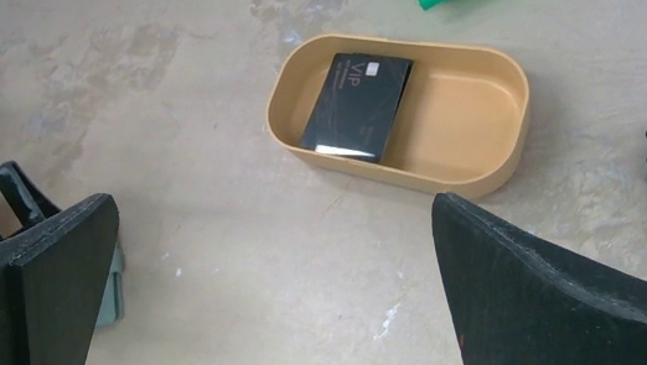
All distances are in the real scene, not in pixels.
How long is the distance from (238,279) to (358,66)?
196 mm

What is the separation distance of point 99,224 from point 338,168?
294 mm

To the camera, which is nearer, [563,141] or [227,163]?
[563,141]

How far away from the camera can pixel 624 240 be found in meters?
0.35

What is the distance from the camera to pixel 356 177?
1.399 ft

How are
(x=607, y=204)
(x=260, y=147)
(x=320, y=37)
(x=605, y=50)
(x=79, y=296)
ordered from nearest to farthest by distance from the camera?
1. (x=79, y=296)
2. (x=607, y=204)
3. (x=605, y=50)
4. (x=320, y=37)
5. (x=260, y=147)

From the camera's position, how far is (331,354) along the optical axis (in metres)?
0.39

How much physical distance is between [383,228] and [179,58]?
0.29 metres

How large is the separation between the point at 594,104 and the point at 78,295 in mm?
360

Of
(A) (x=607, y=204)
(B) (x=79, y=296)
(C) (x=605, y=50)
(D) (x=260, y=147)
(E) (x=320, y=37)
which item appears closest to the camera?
(B) (x=79, y=296)

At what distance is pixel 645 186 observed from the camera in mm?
350

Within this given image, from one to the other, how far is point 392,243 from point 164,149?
9.66 inches

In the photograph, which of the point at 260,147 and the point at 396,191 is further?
the point at 260,147

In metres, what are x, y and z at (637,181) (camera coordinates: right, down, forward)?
(0.196, -0.002, 0.353)

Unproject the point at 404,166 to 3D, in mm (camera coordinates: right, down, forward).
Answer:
(60, -13, 409)

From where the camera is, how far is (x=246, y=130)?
482 millimetres

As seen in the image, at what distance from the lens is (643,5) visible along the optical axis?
38.5 centimetres

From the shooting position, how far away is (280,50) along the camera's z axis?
0.50 metres

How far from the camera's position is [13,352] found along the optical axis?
0.295 feet

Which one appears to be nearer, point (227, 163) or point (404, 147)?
point (404, 147)

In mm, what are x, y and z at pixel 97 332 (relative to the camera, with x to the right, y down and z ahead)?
(-203, 134, 474)

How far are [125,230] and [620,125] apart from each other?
1.352 ft

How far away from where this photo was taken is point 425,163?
1.323 feet
